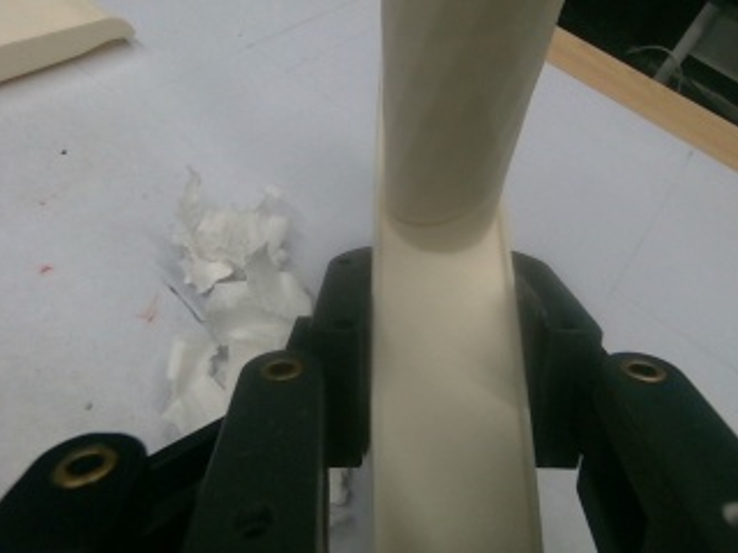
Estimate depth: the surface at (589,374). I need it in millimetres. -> 77 millimetres
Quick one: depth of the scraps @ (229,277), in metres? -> 0.203 metres
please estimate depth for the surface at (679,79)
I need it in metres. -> 1.367 metres
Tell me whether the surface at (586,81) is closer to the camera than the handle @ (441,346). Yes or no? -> No
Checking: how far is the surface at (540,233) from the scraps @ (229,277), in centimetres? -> 14.8 centimetres
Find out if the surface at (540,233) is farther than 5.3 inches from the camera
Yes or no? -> Yes
